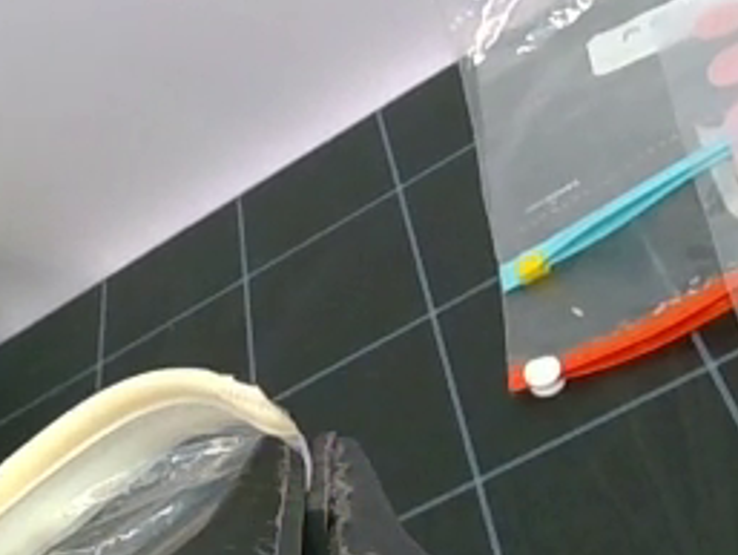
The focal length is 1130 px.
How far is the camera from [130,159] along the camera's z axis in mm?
726

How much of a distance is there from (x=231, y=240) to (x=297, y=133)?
8.3 cm

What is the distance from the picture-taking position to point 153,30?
0.678m

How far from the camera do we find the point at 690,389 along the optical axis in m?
0.443

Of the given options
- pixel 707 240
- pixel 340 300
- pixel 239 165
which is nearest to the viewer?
pixel 707 240

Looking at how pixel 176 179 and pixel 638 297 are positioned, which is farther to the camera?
pixel 176 179

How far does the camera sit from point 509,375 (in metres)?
0.490

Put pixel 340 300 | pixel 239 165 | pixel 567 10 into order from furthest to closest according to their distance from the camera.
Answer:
pixel 239 165 → pixel 567 10 → pixel 340 300

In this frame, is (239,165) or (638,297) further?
(239,165)

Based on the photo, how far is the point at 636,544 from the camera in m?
0.409

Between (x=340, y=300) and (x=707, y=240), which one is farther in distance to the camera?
(x=340, y=300)

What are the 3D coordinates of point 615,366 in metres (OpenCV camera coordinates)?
(0.102, 0.037, 0.469)

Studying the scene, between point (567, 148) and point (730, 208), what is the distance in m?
0.108

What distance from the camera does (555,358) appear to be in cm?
48.0

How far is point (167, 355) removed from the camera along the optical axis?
650mm

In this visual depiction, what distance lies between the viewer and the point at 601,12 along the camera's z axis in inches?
24.49

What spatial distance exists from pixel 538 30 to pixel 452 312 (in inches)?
7.53

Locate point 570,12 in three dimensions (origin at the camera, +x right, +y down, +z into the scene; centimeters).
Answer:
(11.1, -14.6, 63.8)

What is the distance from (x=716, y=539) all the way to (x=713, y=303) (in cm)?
10.1

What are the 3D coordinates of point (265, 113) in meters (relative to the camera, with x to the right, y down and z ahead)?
(-0.066, -0.103, 0.722)

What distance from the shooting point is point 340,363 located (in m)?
0.564

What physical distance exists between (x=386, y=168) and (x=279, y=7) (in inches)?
4.78

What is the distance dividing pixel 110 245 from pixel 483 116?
0.912 feet
